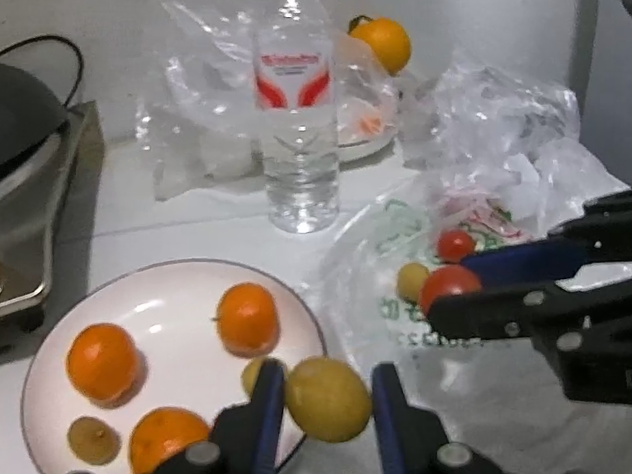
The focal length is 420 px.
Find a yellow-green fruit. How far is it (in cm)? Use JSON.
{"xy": [330, 399], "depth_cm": 11.1}
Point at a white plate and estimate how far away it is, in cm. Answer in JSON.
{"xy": [191, 275], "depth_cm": 27.0}
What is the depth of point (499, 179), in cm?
29.4
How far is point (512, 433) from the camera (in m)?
0.198
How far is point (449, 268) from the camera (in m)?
0.174
